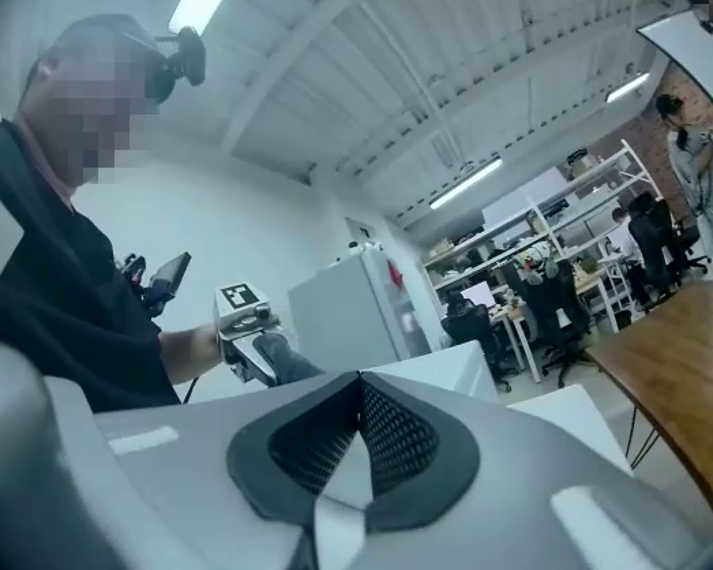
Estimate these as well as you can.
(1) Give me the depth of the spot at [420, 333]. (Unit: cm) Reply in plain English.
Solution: From where the picture was taken, the spot at [420, 333] is about 105 cm away.
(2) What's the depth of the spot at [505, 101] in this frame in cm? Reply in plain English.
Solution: Relative to the camera, the spot at [505, 101] sits at a depth of 151 cm.
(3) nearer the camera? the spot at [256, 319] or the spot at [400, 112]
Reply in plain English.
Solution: Comparing how far the spot at [256, 319] and the spot at [400, 112] are from the camera, the nearer is the spot at [256, 319].
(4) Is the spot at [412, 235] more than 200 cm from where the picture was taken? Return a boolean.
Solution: True
